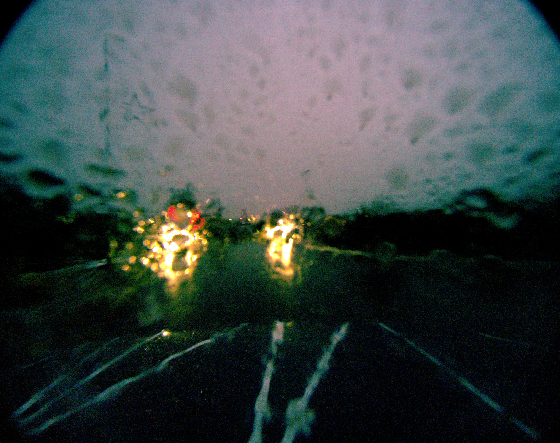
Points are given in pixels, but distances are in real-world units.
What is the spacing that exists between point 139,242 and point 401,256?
43.1 ft

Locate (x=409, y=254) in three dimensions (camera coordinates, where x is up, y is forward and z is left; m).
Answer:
(-1.25, 7.88, -5.16)

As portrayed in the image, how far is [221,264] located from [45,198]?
62.5 feet

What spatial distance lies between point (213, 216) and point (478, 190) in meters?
91.0

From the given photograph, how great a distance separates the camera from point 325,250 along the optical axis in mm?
9837

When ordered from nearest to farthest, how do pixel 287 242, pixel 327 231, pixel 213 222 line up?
pixel 327 231 → pixel 287 242 → pixel 213 222

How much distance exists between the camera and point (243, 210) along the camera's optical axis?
52.0 m

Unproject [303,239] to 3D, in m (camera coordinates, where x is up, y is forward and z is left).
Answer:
(-1.52, 19.52, -2.26)

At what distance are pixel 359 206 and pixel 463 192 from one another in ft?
291

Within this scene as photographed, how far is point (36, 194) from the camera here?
16.4 meters

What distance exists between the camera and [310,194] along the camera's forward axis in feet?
92.4

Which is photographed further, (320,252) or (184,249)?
(184,249)

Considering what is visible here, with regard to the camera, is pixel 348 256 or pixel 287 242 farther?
pixel 287 242

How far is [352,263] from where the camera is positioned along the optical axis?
7.54 meters

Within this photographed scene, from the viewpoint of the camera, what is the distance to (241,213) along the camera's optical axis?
5175 cm

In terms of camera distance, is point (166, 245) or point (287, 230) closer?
point (166, 245)

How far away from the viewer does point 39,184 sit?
652 inches

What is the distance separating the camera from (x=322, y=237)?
41.6ft

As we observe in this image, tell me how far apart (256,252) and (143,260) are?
5.31m

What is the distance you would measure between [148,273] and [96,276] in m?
1.40

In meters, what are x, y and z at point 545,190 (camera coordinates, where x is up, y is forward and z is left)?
(6.06, 35.63, -47.91)

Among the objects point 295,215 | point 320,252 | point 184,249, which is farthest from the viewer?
point 295,215

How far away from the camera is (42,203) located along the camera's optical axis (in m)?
16.0
